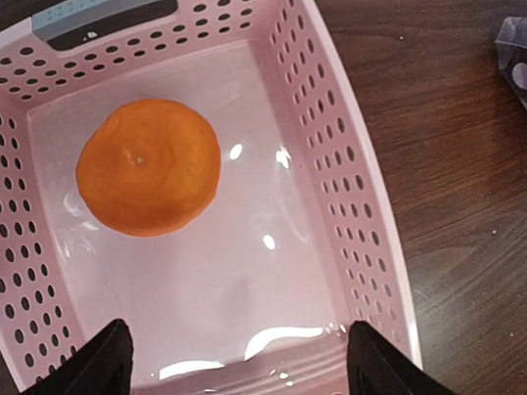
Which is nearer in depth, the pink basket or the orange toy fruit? orange toy fruit
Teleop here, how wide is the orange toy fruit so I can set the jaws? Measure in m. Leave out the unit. 0.078
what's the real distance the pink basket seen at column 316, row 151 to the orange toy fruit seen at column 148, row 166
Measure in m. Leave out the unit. 0.101
